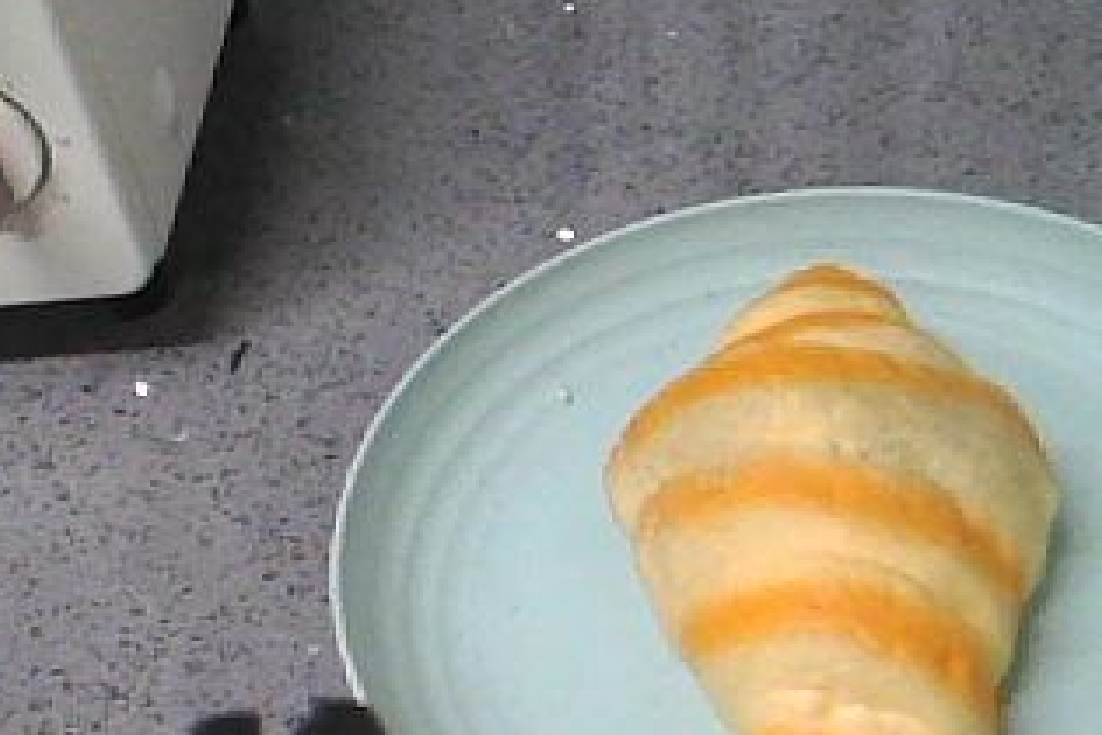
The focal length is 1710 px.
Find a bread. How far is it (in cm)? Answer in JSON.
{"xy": [848, 565], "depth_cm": 30.8}
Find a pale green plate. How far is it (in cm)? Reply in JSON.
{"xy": [519, 617], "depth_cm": 36.6}
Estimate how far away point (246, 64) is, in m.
0.559
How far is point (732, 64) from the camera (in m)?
0.496
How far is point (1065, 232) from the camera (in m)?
0.379
